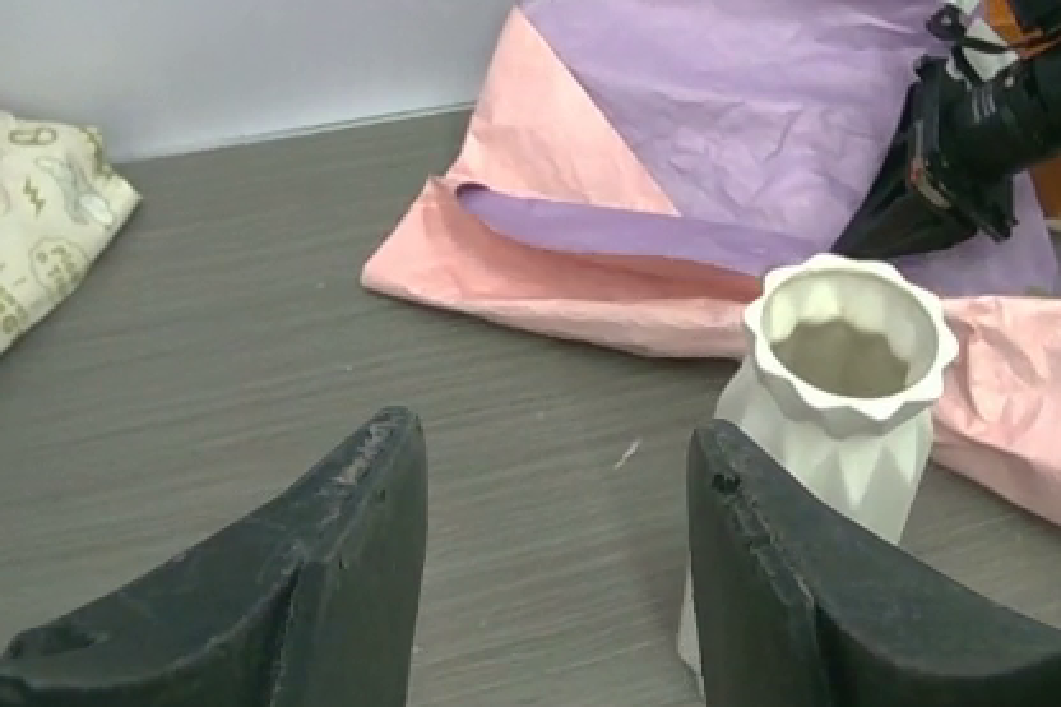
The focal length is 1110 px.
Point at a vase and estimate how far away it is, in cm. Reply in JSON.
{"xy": [853, 460], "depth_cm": 36.4}
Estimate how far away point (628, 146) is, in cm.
77.3
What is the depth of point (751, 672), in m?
0.095
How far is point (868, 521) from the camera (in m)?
0.379
